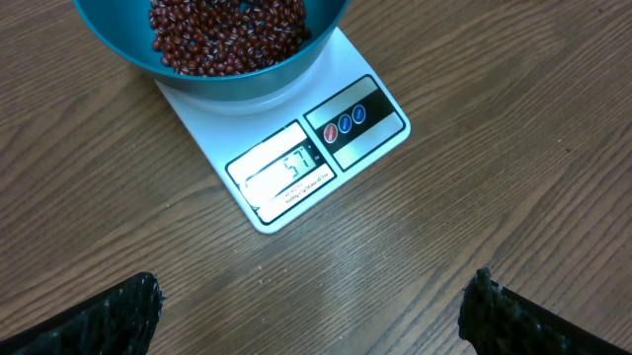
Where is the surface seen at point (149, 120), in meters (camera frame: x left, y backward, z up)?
(0.140, -0.265, 0.048)

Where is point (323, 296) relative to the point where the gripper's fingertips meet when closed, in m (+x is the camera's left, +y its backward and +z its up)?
(-0.005, -0.150, -0.056)

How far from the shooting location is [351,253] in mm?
254

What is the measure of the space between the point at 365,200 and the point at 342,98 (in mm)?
86

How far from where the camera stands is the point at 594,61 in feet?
1.026

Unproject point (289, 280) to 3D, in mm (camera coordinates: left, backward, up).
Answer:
(22, -246, -78)

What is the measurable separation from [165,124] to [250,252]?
128 mm

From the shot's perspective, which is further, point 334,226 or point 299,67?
point 334,226

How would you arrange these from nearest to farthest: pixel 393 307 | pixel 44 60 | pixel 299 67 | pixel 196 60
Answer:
pixel 299 67, pixel 196 60, pixel 393 307, pixel 44 60

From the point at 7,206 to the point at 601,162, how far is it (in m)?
0.499

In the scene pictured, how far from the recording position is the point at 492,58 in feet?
0.998

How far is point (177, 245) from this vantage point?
24.5 cm

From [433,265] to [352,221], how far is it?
2.92 inches

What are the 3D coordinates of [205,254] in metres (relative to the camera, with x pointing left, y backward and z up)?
(0.086, -0.245, -0.058)

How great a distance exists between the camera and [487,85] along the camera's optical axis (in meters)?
0.297

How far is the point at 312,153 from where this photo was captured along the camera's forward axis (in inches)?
9.90

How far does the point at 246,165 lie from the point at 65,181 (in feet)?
0.475

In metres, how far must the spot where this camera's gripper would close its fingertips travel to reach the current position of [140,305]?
0.048

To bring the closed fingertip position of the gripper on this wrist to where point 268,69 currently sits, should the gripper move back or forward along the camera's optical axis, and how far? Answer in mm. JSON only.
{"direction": "forward", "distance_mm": 74}

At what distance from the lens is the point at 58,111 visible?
261 mm

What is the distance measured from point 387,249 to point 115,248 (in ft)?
0.689

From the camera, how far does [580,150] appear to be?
11.42 inches

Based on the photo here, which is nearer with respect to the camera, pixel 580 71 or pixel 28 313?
pixel 28 313

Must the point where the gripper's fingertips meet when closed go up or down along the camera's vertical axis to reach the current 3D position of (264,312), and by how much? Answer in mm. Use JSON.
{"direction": "down", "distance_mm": 66}

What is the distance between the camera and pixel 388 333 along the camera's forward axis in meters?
0.243

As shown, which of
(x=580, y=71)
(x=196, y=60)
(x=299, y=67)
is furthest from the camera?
(x=580, y=71)

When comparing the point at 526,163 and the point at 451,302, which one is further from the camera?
the point at 526,163
